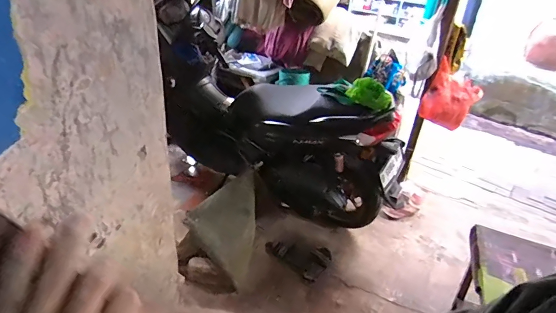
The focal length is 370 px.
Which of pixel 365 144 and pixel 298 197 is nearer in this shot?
pixel 365 144

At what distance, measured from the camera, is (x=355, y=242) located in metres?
2.025

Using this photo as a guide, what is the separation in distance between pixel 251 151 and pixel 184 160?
2.459 feet

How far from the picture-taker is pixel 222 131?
2.223 meters

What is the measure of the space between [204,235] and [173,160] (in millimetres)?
886

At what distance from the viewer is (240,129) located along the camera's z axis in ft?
7.106

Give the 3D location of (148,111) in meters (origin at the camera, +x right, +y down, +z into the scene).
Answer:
(-0.102, -0.036, 0.292)

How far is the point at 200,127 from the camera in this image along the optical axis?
7.364 feet

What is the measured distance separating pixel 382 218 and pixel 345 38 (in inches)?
47.11

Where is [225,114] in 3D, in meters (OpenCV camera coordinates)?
(-0.308, -0.246, 2.153)

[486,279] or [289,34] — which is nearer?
[486,279]

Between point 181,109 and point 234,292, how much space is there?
1.118 meters

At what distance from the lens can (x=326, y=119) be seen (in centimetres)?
160.8

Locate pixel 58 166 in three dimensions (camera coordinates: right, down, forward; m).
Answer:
(-0.142, 0.006, 0.240)

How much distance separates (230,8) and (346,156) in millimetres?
1540

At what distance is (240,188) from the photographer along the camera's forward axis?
1991mm

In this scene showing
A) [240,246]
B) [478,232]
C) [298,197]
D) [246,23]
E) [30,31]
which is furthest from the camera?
[246,23]

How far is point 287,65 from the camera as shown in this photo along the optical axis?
2833 millimetres

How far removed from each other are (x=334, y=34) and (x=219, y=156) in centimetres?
115.9

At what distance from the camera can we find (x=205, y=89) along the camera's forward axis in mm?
2218

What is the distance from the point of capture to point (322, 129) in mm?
1639

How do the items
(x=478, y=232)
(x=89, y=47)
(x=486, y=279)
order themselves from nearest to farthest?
(x=89, y=47) → (x=486, y=279) → (x=478, y=232)
